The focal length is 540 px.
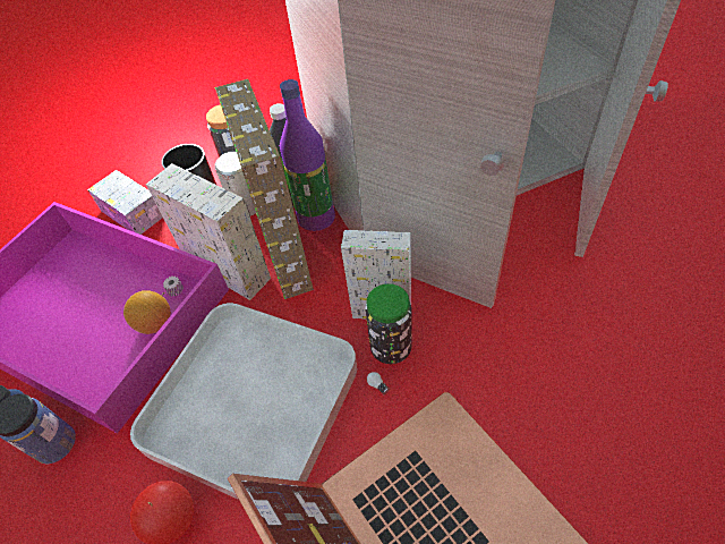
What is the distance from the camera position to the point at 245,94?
833mm

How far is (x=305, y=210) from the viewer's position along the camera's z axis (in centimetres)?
102.6

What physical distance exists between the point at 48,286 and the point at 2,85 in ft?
2.671

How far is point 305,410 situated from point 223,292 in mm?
282

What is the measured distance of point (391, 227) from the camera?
90.0cm

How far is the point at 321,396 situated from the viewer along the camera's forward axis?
0.849 m

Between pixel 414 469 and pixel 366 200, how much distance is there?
417 mm

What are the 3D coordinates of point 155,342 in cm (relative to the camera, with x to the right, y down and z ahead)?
(-32.5, 11.1, 85.4)

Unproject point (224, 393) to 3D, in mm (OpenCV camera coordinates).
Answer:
(-219, 194, 864)

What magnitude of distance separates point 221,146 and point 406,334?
0.577 meters

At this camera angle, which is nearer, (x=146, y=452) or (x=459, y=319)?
(x=146, y=452)

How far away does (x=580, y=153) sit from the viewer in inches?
43.28

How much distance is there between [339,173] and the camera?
3.162ft

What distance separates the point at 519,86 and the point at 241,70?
103.9 centimetres

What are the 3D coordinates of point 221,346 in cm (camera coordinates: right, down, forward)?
(-23.9, 12.6, 91.9)

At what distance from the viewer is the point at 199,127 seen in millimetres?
1308

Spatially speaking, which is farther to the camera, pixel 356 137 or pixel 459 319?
pixel 459 319

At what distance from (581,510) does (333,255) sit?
22.77 inches

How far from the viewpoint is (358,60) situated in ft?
2.239

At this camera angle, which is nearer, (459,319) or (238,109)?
(238,109)

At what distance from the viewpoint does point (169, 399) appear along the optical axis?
34.06 inches
